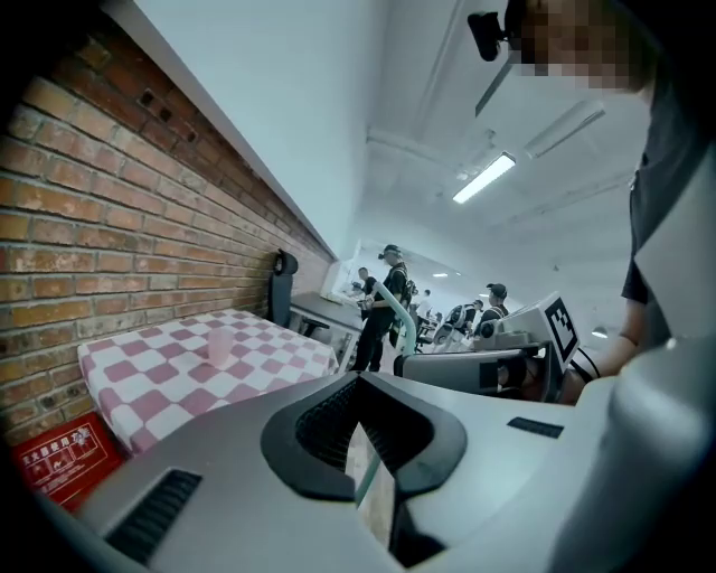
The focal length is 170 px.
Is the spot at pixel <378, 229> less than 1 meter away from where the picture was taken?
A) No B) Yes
A
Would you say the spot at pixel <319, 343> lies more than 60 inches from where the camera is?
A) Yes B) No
B
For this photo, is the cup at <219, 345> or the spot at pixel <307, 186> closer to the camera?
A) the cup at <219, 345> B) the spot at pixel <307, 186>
A
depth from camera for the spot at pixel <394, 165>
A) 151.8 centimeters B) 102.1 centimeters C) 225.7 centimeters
C
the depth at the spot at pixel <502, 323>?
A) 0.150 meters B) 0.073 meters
A
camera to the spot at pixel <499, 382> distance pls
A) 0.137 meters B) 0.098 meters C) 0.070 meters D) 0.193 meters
B
